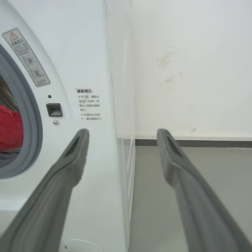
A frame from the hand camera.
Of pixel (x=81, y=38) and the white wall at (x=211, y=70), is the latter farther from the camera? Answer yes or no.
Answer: yes
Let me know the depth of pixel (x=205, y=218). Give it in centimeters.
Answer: 6.5
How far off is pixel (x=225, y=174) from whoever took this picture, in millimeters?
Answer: 779
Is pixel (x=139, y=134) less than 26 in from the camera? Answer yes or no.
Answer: no
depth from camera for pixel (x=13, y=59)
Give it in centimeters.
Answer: 24.2
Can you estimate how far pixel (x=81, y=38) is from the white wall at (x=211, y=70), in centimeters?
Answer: 72.6
